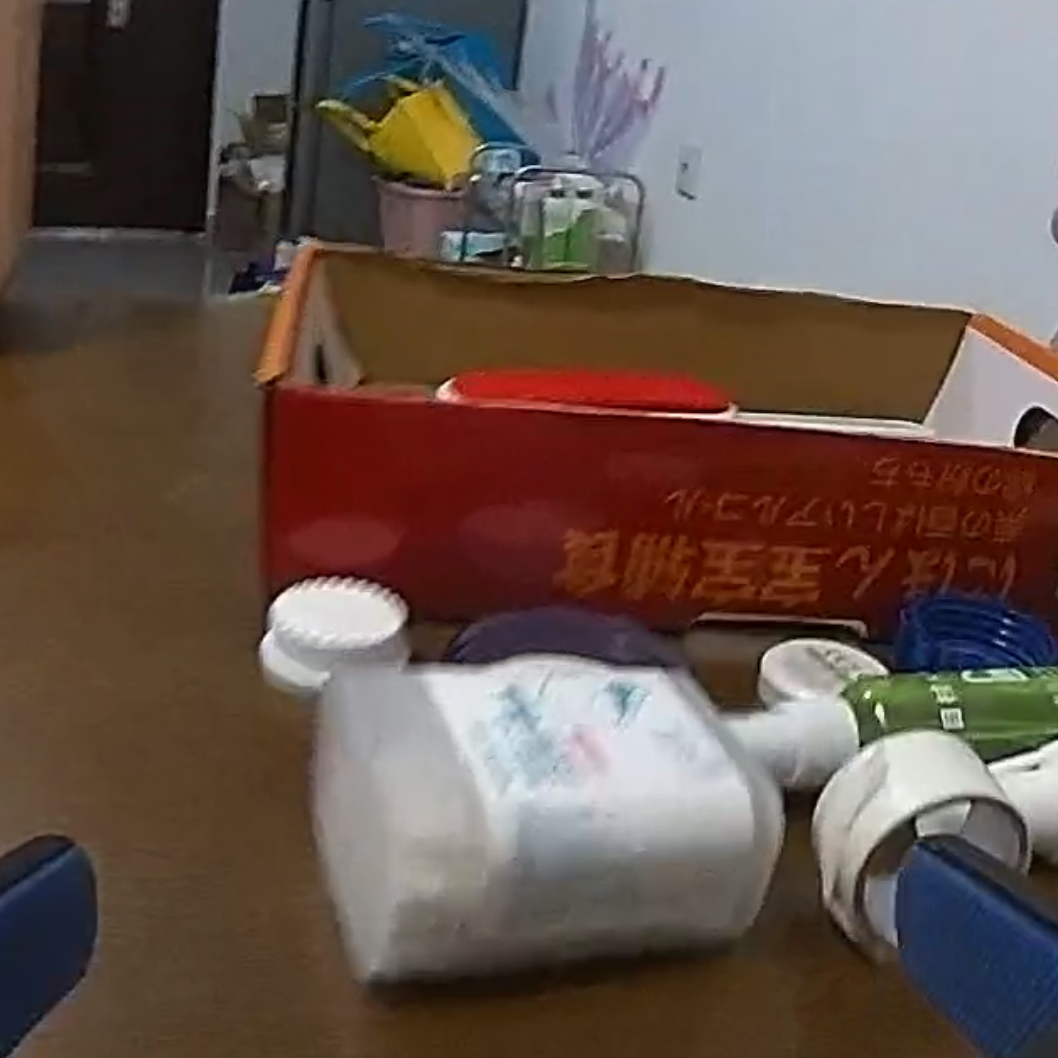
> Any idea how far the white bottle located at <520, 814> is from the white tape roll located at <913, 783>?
8.6 centimetres
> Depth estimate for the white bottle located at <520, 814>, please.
22.9 centimetres
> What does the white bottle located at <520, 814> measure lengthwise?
9.6 centimetres
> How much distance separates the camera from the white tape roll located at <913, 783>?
25.2 centimetres
